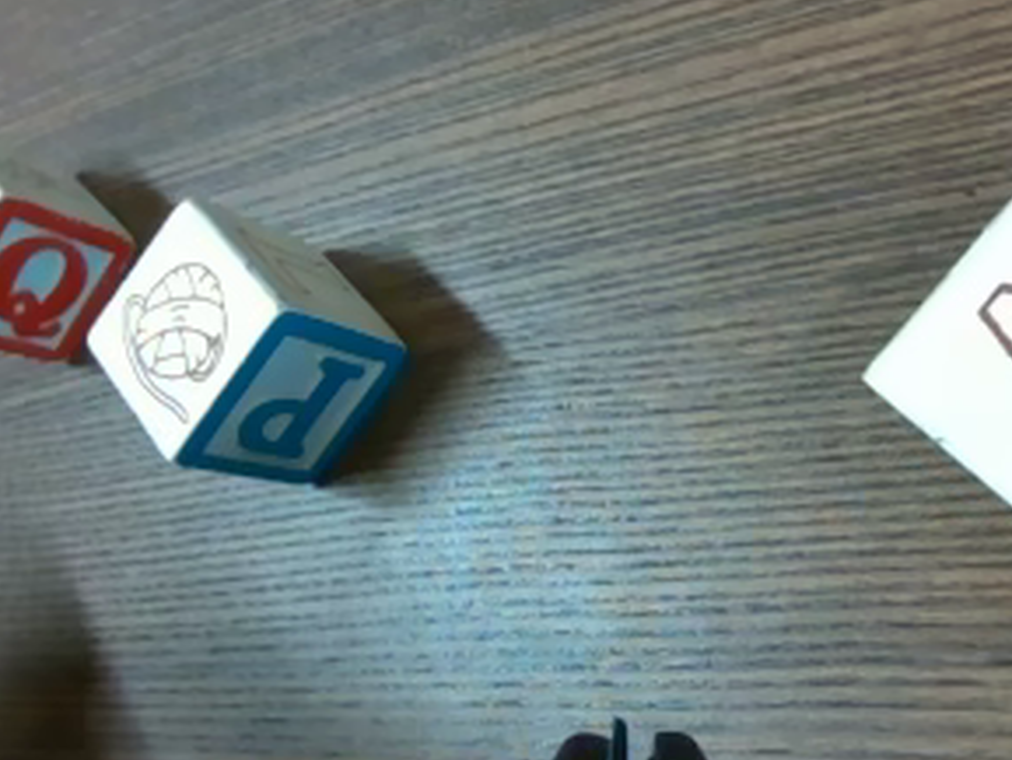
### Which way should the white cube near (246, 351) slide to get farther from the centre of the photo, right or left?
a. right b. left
b

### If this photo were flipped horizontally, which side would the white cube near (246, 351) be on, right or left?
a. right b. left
a

